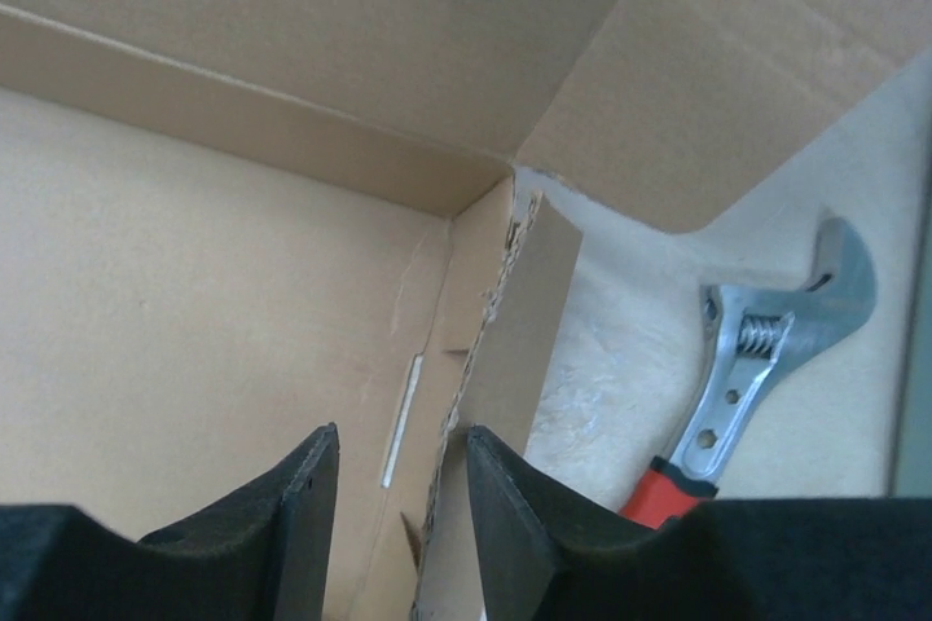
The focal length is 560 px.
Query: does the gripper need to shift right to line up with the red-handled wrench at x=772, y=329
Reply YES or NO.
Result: YES
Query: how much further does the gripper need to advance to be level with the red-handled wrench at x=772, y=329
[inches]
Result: Something like 3 inches.
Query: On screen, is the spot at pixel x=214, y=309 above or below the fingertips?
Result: In the frame, the spot at pixel x=214, y=309 is above the fingertips.
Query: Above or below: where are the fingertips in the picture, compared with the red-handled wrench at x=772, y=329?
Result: In the picture, the fingertips are below the red-handled wrench at x=772, y=329.
